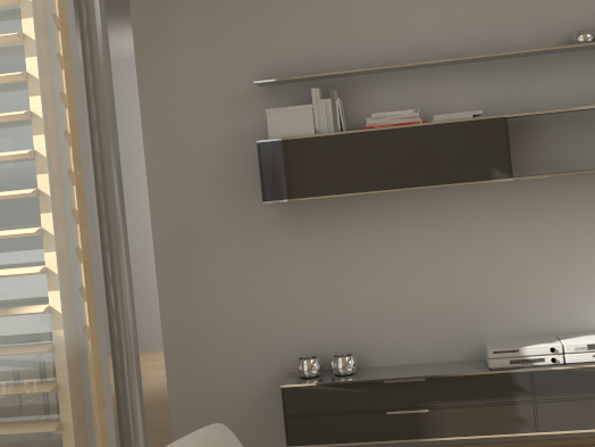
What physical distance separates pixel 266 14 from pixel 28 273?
2.27 meters

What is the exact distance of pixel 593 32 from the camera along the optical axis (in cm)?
490

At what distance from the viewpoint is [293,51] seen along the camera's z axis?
517 cm

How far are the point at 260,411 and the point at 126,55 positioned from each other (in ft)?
15.1

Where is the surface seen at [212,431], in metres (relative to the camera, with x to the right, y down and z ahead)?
(-0.22, 0.53, 2.60)

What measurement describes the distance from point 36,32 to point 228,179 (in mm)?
1725

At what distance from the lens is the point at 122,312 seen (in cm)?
441

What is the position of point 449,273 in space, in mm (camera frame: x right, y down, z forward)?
(763, 250, 5145)

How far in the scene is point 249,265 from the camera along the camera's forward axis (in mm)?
5255

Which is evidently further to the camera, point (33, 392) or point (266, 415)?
point (266, 415)

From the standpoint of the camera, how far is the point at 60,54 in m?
3.95

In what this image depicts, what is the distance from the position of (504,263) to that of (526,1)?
51.5 inches

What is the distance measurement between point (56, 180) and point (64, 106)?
34cm

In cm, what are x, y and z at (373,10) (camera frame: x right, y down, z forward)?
(38, -108, 511)

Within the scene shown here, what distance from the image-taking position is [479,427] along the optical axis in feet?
16.0

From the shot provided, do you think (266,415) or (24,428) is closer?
(24,428)

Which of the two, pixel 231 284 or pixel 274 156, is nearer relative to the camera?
pixel 274 156

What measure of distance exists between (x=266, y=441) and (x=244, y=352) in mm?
478

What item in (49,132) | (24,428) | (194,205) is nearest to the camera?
(24,428)

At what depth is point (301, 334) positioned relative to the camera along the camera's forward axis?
207 inches

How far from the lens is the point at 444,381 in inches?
192

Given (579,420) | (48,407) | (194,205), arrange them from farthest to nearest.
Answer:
(194,205), (579,420), (48,407)

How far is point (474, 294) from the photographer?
5.14 metres
